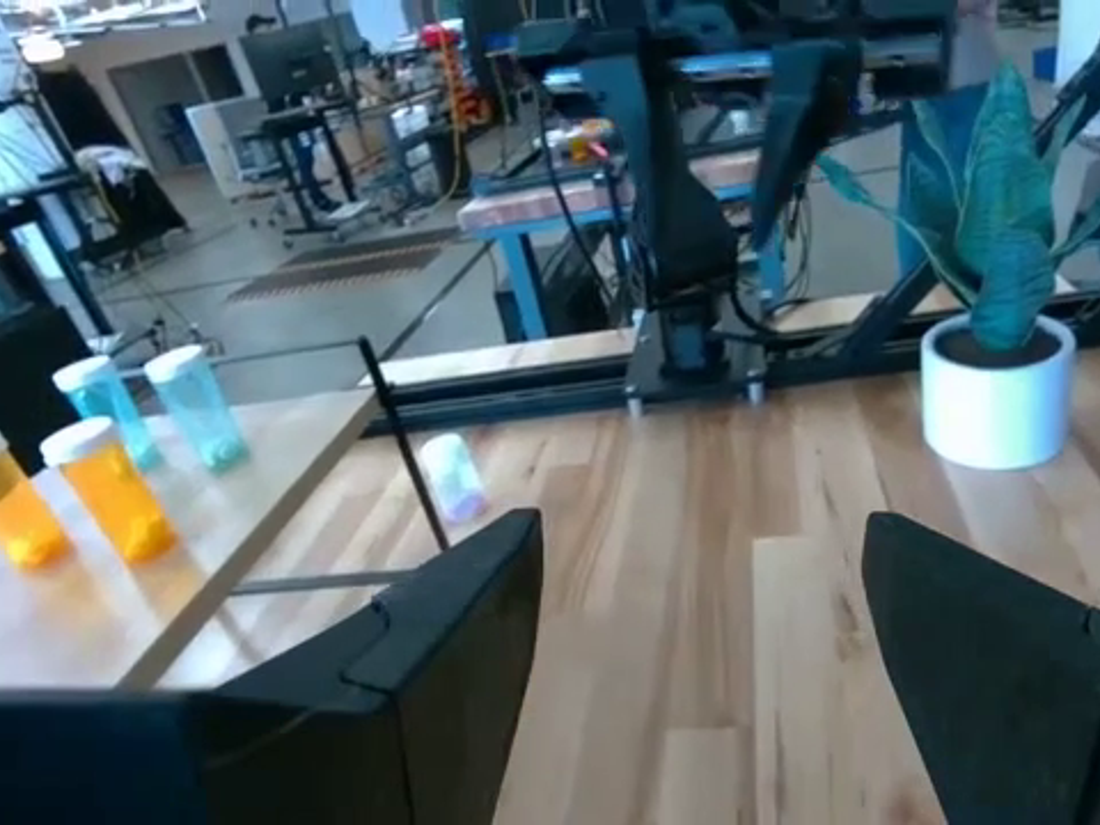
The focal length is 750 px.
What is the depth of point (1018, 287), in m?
0.446
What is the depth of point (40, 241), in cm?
357.1
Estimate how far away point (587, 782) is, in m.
0.358
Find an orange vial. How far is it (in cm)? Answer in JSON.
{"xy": [83, 450], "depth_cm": 30.8}
